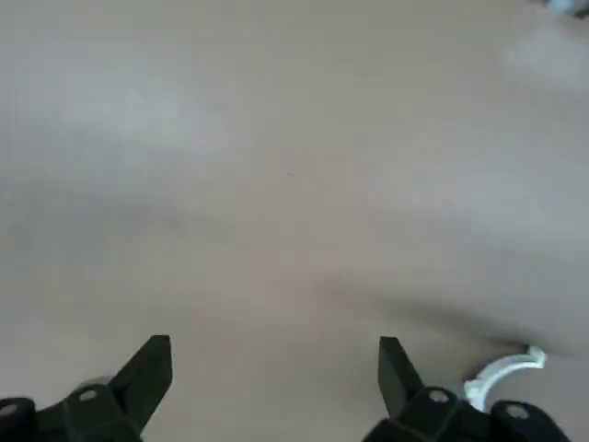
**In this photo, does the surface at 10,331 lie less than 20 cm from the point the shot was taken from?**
no

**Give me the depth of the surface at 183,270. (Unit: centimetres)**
46.0

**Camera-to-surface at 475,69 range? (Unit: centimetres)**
41.7

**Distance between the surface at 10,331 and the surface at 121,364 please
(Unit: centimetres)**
15.6

